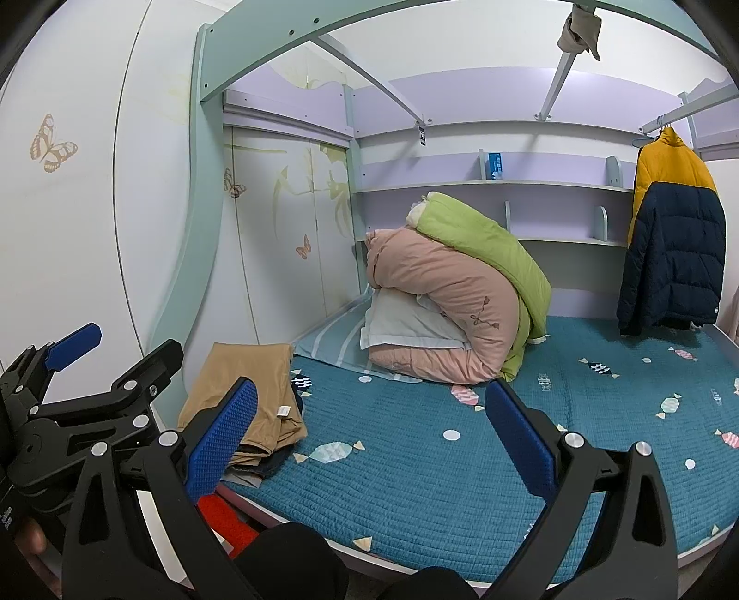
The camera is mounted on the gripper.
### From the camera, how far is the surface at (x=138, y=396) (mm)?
Along the camera's viewing axis, the surface at (x=138, y=396) is 98mm out.

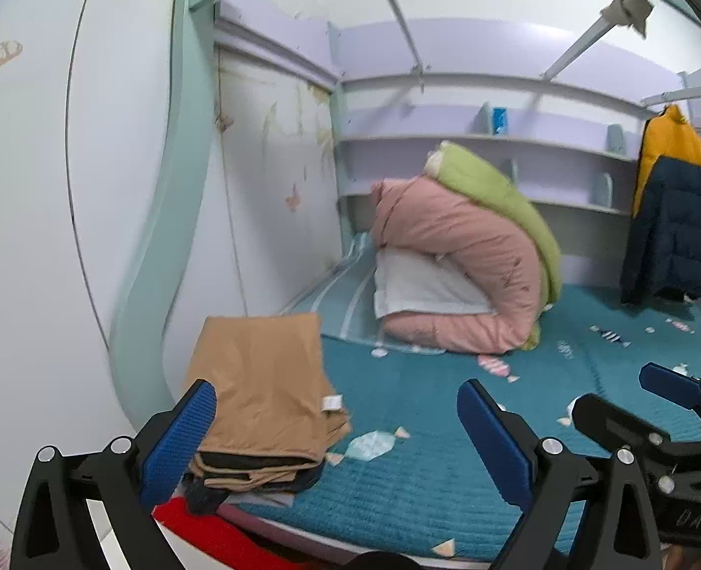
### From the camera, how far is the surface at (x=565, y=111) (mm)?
Along the camera's viewing axis, the surface at (x=565, y=111) is 995mm out.

